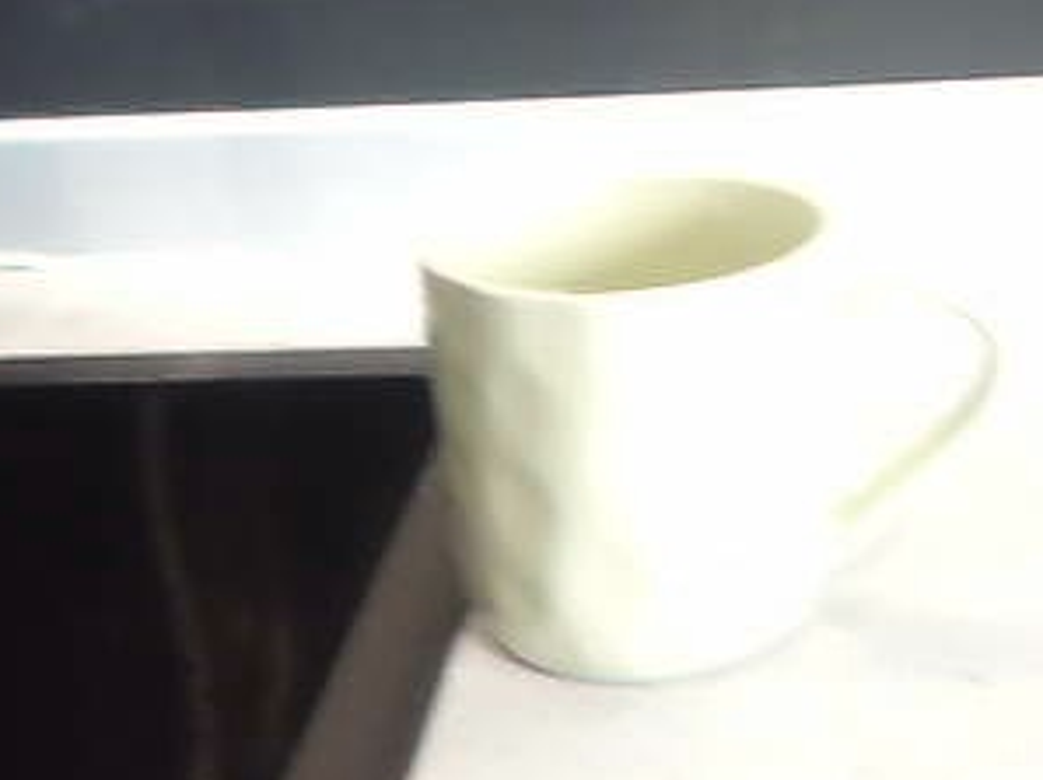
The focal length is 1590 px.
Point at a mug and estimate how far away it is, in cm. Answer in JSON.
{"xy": [659, 400], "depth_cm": 30.5}
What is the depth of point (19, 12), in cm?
61.2
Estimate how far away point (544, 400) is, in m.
0.31
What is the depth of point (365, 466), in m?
0.50
